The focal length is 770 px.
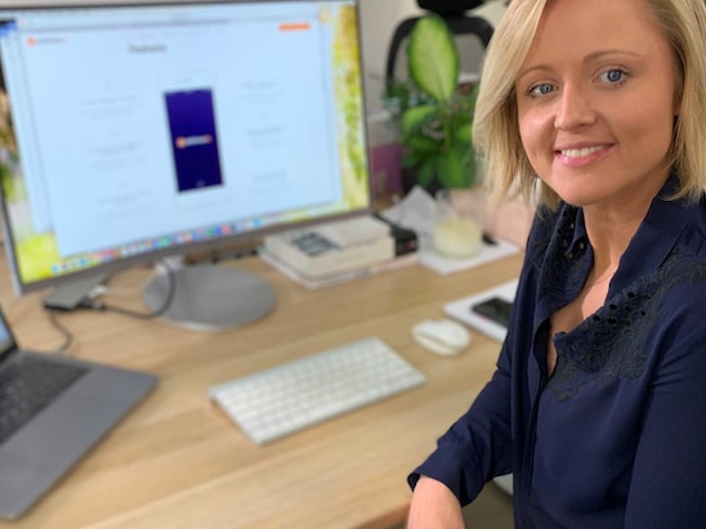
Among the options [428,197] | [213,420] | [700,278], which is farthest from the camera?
[428,197]

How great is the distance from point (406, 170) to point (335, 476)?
94 cm

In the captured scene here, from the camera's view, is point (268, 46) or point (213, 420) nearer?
point (213, 420)

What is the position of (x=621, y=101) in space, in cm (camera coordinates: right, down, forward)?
(24, -14, 68)

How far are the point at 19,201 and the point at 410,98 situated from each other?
77cm

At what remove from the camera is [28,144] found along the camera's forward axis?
1.08 meters

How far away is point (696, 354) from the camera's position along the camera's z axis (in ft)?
2.18

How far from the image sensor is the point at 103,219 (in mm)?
1158

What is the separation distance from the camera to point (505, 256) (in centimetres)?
150

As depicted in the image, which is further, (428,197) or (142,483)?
(428,197)

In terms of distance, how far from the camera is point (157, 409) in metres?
1.05

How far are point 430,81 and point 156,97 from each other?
0.53 metres

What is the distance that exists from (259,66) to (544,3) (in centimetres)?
65

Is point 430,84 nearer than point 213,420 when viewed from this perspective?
No

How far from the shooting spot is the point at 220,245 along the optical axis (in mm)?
1266

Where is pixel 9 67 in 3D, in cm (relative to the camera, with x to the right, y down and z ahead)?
(-46, -26, 105)

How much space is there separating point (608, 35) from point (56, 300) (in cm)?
100

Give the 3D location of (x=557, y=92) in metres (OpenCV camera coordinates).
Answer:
(0.19, -0.16, 0.72)

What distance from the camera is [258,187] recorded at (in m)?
1.28

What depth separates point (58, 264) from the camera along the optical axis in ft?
3.72

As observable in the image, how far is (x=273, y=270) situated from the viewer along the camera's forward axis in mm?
1459

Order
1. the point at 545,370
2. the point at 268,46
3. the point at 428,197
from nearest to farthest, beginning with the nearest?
1. the point at 545,370
2. the point at 268,46
3. the point at 428,197

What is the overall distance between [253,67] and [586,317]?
683mm
